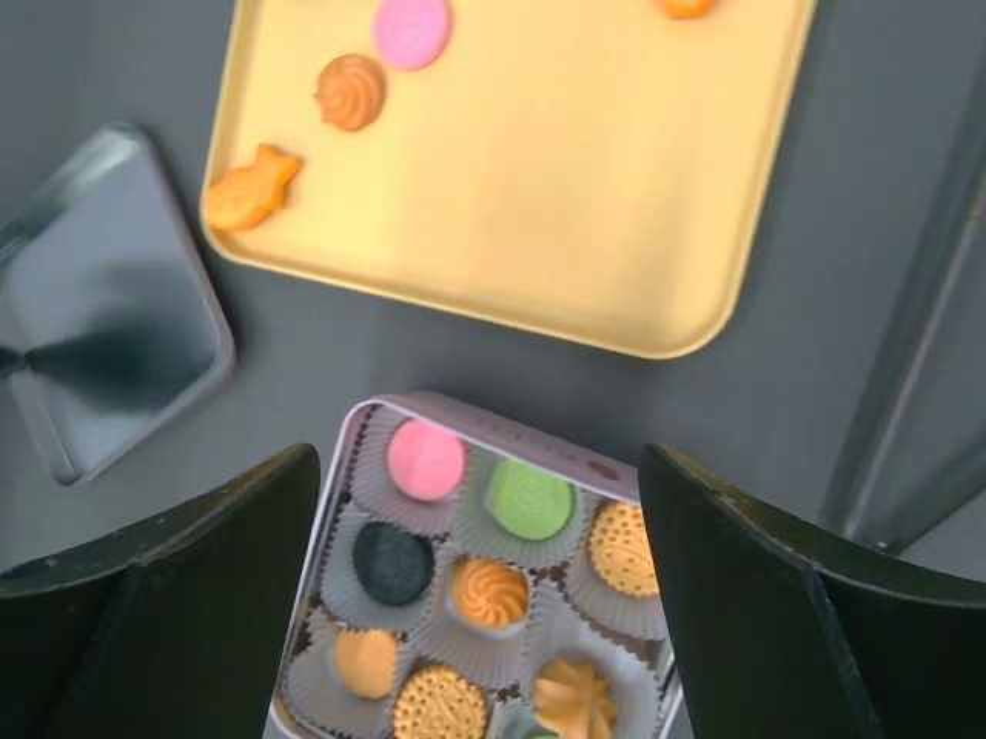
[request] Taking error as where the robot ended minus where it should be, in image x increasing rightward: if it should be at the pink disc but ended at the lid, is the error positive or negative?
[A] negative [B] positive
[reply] [A] negative
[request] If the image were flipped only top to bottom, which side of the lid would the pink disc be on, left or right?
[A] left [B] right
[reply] [B] right
